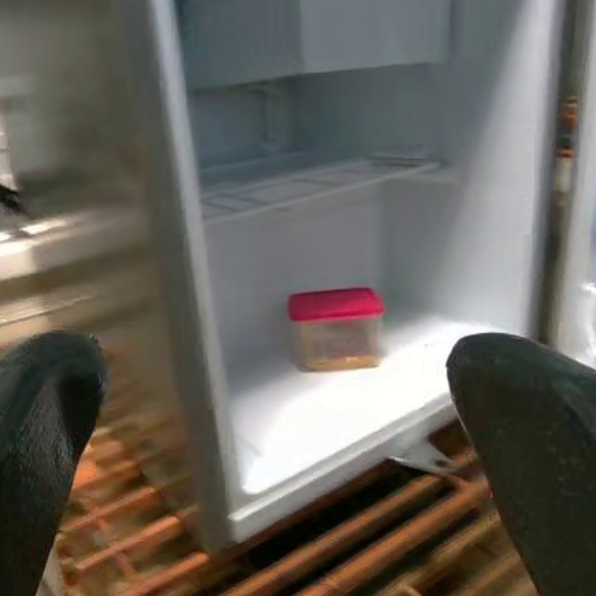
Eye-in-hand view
Image-space vertical direction needed to move the rack @ [250, 189] onto the red-lidded container @ [339, 321]: up or down?
A. down
B. up
A
Please say whether the red-lidded container @ [339, 321] is narrow enough for gripper fingers that open to 6 inches.
A. No
B. Yes
B
